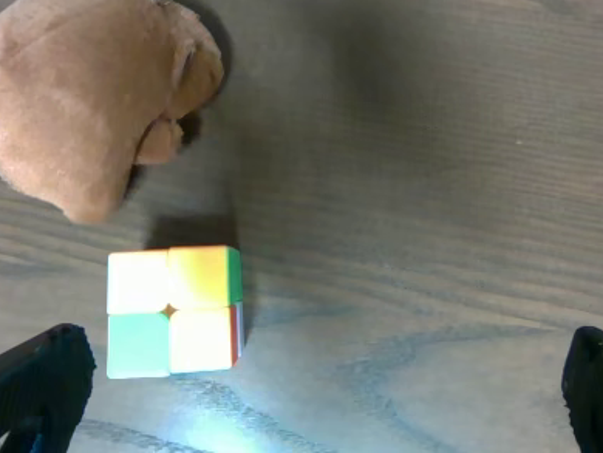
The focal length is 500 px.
Which side of centre, right or left, is the only one the small coloured puzzle cube near (173,288) is present in? left
Leave the rightmost of the two items and take the other. Which one gets taken, the small coloured puzzle cube near (173,288) or the brown plush toy? the brown plush toy
If y increases upward from the bottom of the image, is the y of the brown plush toy minus the y of the small coloured puzzle cube near (173,288) negative or positive? positive
Were the brown plush toy exchanged with an item placed at the very middle of the picture, in which direction, right or left, would the item be carried? left
Which is nearer to bumping into the bottom border of the picture: the brown plush toy or the small coloured puzzle cube near (173,288)? the small coloured puzzle cube
